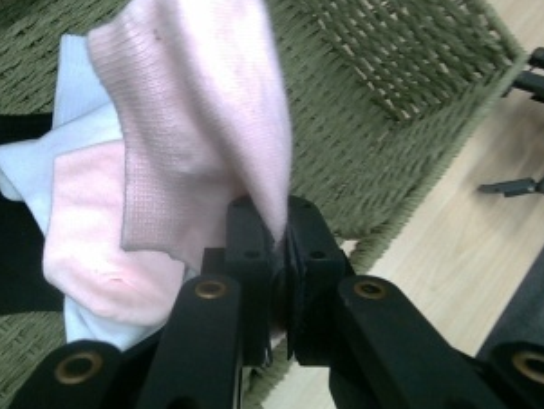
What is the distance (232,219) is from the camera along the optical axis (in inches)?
3.79

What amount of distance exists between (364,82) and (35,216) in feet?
0.892

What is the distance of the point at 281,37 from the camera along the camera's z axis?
0.316 meters

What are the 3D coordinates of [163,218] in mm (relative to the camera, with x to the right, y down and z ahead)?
(-36, 4, 126)

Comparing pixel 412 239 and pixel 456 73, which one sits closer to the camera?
pixel 456 73

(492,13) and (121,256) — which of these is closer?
(121,256)

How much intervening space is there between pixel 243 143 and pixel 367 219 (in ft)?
0.453

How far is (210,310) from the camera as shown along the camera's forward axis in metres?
0.065

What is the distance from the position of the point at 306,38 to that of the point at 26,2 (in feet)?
0.680

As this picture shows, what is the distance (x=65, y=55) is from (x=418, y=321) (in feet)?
0.858

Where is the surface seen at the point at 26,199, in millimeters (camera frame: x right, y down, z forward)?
(-141, -3, 210)

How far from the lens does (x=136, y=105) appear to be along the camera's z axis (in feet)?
0.317

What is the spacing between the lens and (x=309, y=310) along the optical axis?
8.2cm

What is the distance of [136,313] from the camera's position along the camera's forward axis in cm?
19.9

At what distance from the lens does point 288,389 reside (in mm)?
287

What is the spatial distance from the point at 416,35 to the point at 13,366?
33.4cm

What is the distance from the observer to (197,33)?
0.282ft

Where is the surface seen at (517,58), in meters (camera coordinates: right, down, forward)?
(0.145, -0.087, 0.247)

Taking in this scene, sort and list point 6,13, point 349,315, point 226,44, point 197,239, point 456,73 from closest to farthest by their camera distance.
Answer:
point 349,315 → point 226,44 → point 197,239 → point 6,13 → point 456,73

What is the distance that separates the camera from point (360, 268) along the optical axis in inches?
7.17

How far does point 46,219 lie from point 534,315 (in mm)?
512

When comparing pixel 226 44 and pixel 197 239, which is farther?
pixel 197 239

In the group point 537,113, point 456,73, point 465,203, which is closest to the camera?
point 456,73
